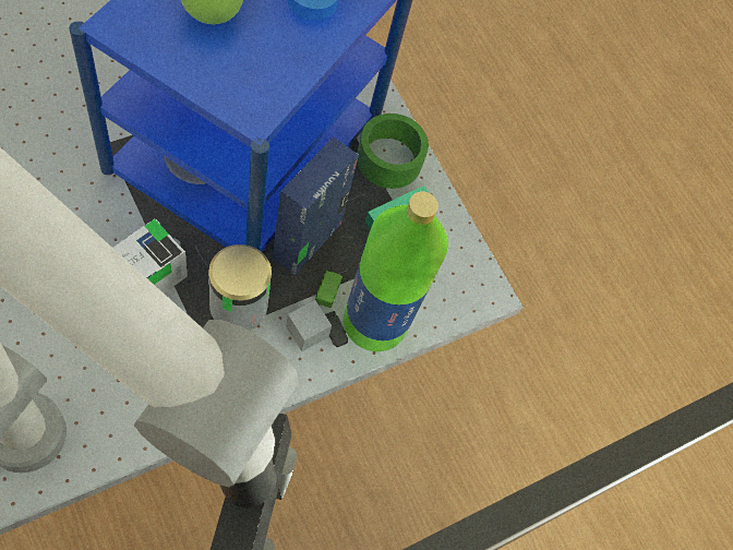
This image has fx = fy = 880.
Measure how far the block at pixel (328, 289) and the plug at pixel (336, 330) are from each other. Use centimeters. 5.6 centimetres
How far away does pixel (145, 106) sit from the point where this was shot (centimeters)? 108.4 centimetres
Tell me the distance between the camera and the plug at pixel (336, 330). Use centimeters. 114.6 centimetres
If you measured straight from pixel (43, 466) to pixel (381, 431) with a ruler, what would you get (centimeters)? 102.6 centimetres
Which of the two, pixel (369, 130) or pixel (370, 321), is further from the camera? Pixel (369, 130)
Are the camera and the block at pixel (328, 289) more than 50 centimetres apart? Yes
